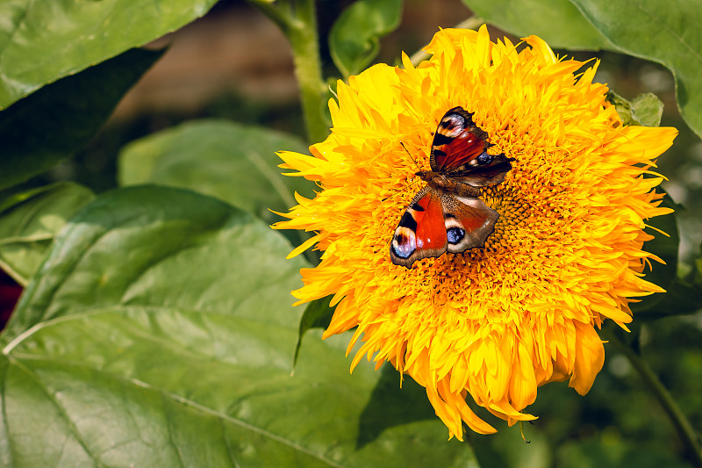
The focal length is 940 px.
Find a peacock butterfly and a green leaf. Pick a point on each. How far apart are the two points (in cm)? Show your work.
Peacock butterfly: at (451, 193), depth: about 29.9 cm
Green leaf: at (218, 163), depth: about 48.7 cm
Difference across the image: about 10.3 cm
Depth difference = 48.7 - 29.9 = 18.8 cm
Distance = sqrt(difference across the image^2 + depth difference^2) = sqrt(10.3^2 + 18.8^2) = 21.4 cm
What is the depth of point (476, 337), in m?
0.297
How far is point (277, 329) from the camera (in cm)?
34.5
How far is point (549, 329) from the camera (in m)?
0.294
